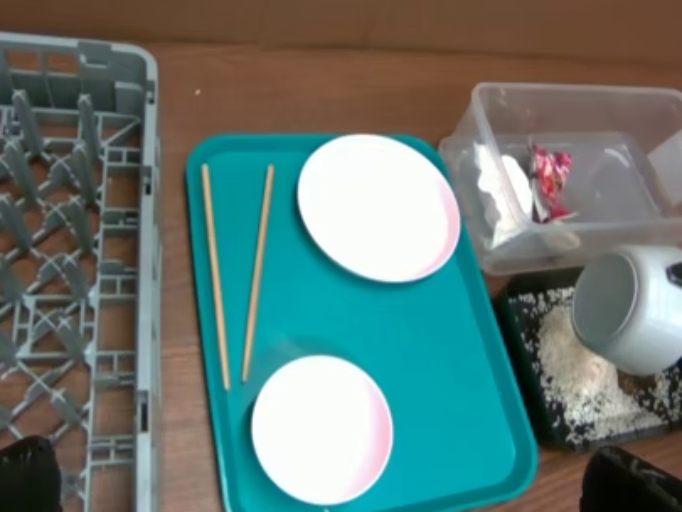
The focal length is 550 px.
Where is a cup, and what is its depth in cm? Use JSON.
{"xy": [637, 314], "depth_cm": 43.4}
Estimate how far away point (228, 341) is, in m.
0.51
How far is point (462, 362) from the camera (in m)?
0.56
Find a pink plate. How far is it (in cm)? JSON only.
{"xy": [319, 420], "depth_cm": 47.6}
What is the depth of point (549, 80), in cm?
79.9
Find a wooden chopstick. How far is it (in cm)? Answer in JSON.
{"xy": [263, 226], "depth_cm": 57.0}
